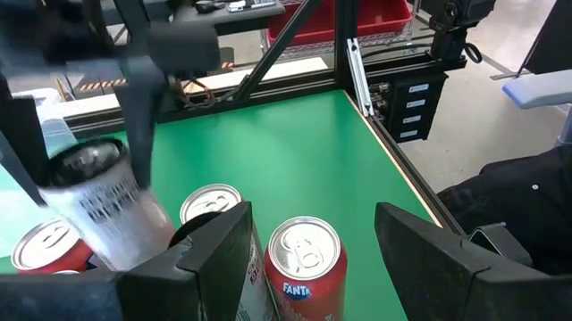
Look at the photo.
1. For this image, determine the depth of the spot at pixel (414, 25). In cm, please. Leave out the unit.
273.2
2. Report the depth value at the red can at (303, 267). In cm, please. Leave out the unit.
20.4
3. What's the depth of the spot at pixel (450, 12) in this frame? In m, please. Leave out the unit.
0.575
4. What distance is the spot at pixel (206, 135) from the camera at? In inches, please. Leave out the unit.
21.3
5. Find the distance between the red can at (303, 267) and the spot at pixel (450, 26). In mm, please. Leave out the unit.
615
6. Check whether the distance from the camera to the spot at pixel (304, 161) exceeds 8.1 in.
Yes.
